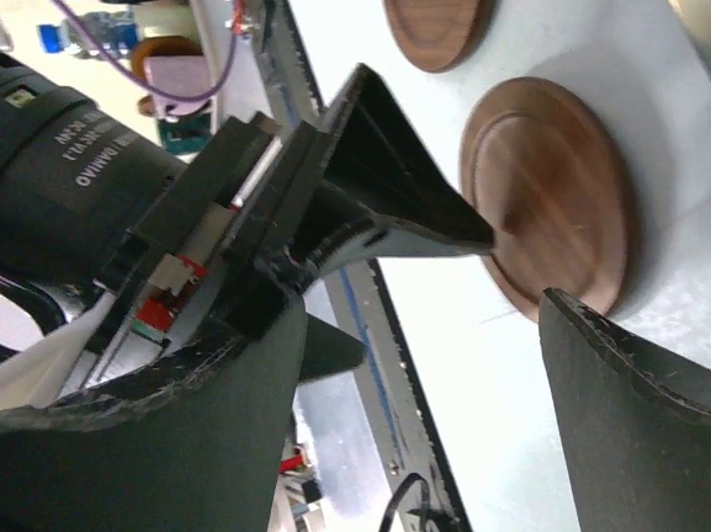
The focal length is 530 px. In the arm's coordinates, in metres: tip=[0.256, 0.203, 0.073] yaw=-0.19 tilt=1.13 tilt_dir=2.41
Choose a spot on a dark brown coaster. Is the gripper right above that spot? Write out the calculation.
Dark brown coaster: at (547, 187)
Where the gripper would land: (571, 259)
Offset right in the image ≈ -0.014 m
Offset up in the image ≈ 0.021 m
Image right, in the arm's axes = (cos(yaw), sin(yaw)) = (cos(-0.19), sin(-0.19)) = (0.982, -0.189)
Image up, in the arm's axes = (-sin(yaw), cos(yaw)) = (0.189, 0.982)
Move = offset right × image right + offset up × image up = -0.014 × (0.982, -0.189) + 0.021 × (0.189, 0.982) = (-0.010, 0.023) m
Target = tip + move = (0.256, 0.203) + (-0.010, 0.023) = (0.246, 0.226) m
Length of the move = √((-0.010)² + 0.023²) = 0.025 m
Lined up (within 0.02 m)? 0.025 ≥ 0.02, so no
